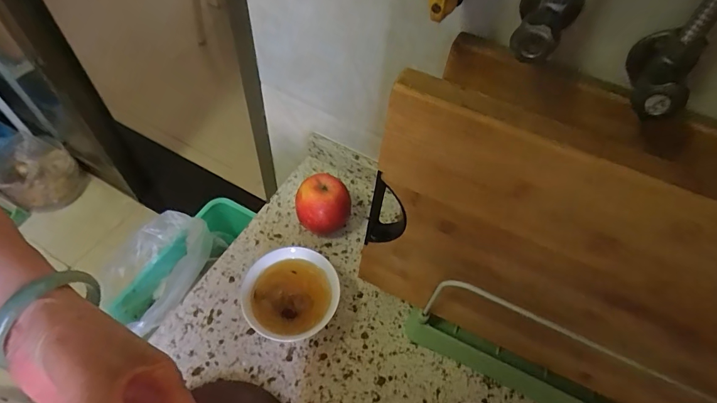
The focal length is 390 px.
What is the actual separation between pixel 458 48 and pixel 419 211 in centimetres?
15.7

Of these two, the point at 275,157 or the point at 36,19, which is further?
the point at 36,19

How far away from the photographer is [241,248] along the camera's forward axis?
546 mm

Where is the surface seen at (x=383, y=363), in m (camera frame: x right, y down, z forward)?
(0.031, 0.195, 0.480)

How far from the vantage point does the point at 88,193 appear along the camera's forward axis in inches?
57.11

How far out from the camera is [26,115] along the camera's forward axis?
135.0cm

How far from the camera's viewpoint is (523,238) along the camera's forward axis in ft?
0.99

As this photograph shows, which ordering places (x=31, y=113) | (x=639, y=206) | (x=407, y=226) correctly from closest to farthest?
(x=639, y=206) < (x=407, y=226) < (x=31, y=113)

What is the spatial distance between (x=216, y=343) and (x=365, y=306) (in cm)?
18.5

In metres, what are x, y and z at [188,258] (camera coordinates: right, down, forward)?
(-0.209, 0.070, 0.492)

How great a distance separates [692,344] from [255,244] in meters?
0.48

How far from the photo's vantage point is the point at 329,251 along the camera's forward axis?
0.55 metres

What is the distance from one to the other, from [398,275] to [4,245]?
12.96 inches

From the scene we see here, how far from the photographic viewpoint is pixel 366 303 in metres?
0.52

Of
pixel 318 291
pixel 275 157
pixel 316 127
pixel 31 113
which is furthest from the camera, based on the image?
pixel 31 113

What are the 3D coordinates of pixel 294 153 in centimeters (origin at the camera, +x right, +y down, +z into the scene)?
(-11.1, -8.4, 69.1)

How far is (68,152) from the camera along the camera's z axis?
55.73 inches

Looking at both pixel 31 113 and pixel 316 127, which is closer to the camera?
pixel 316 127

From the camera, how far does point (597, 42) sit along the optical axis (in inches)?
13.36

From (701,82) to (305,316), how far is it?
44.3cm

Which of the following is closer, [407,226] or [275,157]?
[407,226]

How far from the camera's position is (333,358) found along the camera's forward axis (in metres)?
0.48

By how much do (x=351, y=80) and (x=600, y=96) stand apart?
0.29m
